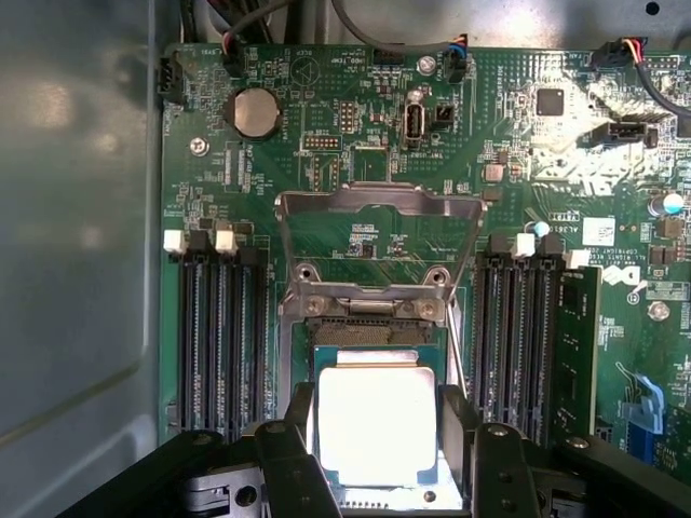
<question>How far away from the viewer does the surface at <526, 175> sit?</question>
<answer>17.7cm.</answer>
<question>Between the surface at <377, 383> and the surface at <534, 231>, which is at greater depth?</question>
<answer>The surface at <534, 231>.</answer>
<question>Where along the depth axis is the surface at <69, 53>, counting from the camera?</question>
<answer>12.6cm.</answer>
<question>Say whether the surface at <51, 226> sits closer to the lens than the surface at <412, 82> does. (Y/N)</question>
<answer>Y.</answer>
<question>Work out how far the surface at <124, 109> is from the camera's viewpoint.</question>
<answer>15.8cm.</answer>
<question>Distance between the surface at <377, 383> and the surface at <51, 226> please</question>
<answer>11.0cm.</answer>
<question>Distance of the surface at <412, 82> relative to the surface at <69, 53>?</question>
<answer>12.3cm.</answer>
